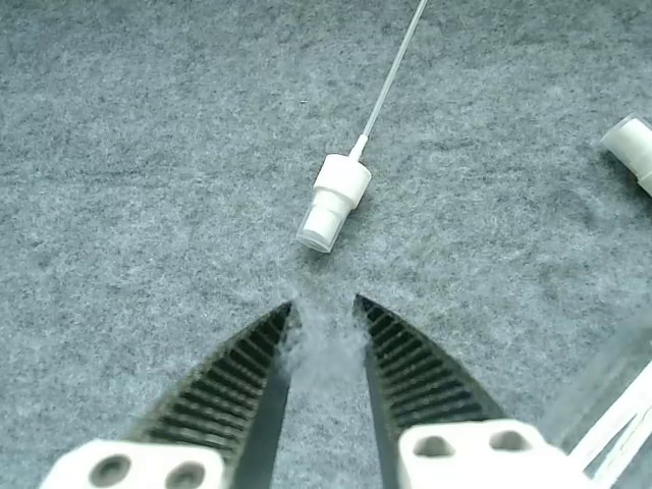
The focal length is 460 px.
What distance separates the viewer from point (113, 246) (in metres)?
0.23

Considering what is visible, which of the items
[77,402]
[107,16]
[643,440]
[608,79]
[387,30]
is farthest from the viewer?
[107,16]

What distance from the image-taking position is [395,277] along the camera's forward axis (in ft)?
0.68

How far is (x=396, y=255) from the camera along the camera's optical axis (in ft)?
0.69

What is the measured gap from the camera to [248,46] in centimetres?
26.1

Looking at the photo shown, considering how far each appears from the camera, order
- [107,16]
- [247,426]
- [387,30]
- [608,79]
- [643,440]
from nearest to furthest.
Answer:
[247,426]
[643,440]
[608,79]
[387,30]
[107,16]

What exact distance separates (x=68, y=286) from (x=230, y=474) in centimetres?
18.6

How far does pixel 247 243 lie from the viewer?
0.725 feet

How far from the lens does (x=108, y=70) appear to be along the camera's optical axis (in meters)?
0.27

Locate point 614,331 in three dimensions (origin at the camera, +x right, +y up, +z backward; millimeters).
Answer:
(118, -36, -189)

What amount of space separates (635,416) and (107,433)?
0.22m

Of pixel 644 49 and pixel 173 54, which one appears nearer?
pixel 644 49

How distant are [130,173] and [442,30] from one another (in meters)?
0.18

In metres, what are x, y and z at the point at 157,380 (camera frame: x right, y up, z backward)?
(-0.075, -0.060, -0.205)

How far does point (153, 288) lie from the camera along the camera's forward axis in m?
0.22

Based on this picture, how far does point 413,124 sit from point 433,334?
105 mm

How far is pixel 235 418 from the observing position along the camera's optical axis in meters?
0.09

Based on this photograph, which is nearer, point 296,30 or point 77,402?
point 77,402

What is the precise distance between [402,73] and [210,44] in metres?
0.11

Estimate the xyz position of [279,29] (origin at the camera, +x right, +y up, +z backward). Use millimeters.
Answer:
(-26, 122, -262)

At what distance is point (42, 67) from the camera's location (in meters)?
0.28

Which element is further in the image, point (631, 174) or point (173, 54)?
point (173, 54)

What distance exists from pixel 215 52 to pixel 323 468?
222 mm
